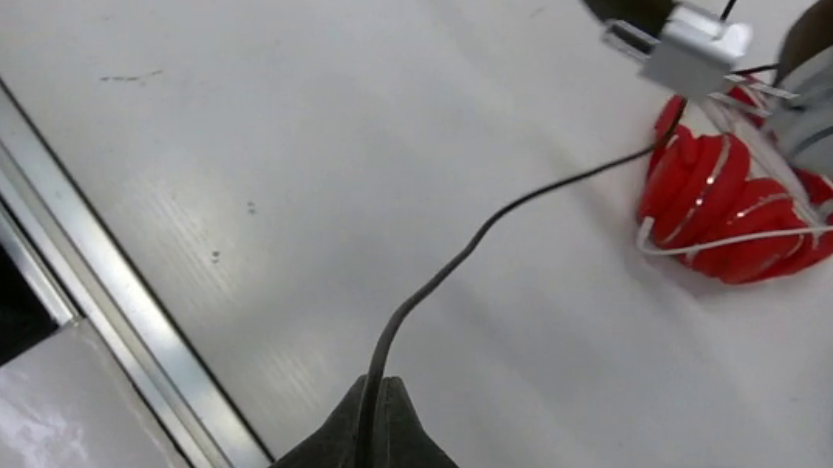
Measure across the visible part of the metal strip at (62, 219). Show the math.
Actual size ≈ 3.9 cm
Endpoints: (32, 241), (85, 204)
Size in the image = sqrt((85 - 32)^2 + (241 - 204)^2) = 65 px
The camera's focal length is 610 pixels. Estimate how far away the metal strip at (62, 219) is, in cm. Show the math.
Distance from the camera = focal length * actual size / size in the image = 610 * 3.9 / 65 = 36.6 cm
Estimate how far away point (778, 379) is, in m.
0.474
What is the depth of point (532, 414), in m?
0.422
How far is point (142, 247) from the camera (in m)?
0.390
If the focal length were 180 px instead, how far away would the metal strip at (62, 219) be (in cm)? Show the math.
Distance from the camera = focal length * actual size / size in the image = 180 * 3.9 / 65 = 10.8 cm
